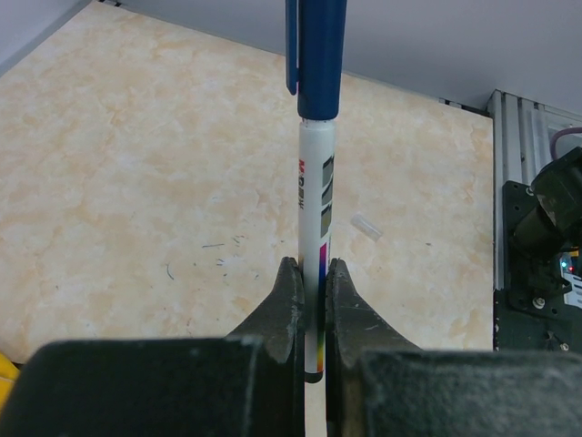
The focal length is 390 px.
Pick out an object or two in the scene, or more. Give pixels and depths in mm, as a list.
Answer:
- thin white pen (316,209): 112 mm
- dark blue pen cap (320,55): 90 mm

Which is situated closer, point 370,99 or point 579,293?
point 579,293

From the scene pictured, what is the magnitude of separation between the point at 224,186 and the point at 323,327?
0.429 metres

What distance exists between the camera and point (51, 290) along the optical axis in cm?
40.8

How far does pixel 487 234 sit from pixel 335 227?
20.5cm

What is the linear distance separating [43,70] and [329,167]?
24.72 inches

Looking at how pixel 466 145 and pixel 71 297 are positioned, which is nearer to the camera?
pixel 71 297

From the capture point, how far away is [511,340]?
419mm

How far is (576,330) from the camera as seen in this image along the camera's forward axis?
1.394ft

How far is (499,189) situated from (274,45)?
0.440 metres

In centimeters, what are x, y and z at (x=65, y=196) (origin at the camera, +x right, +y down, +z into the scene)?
(-25.9, -2.6, 47.0)

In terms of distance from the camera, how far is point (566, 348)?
16.19 inches

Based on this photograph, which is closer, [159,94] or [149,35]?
[159,94]

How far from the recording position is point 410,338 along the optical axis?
1.357 feet

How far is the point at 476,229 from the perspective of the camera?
502 millimetres

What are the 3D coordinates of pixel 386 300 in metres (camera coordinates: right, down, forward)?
(0.107, 0.092, 0.435)

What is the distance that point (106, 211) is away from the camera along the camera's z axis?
0.463 metres

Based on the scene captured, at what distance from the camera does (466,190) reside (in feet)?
1.763
